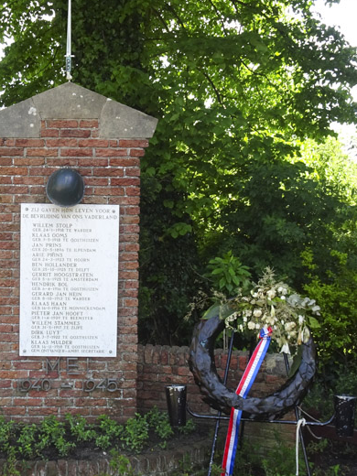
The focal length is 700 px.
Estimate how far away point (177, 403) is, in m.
5.629
